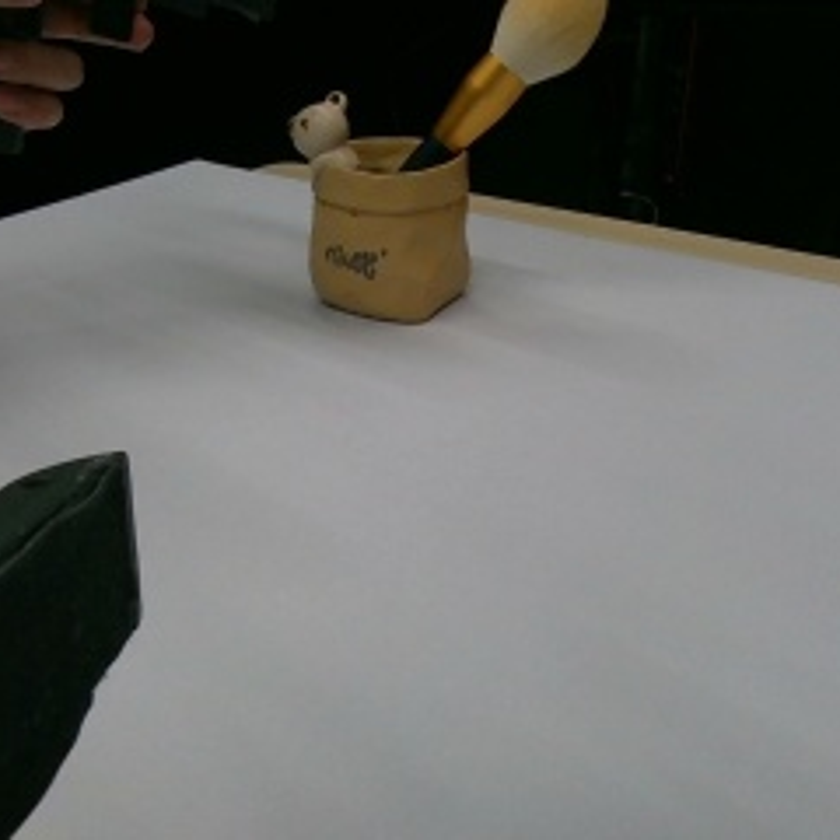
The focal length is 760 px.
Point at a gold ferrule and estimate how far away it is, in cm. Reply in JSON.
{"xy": [488, 92], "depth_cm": 36.2}
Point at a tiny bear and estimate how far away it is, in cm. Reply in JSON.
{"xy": [320, 124], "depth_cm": 36.3}
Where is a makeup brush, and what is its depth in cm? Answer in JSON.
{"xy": [558, 36], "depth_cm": 34.1}
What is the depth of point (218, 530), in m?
0.268
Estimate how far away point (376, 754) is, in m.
0.192
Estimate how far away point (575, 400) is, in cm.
32.5
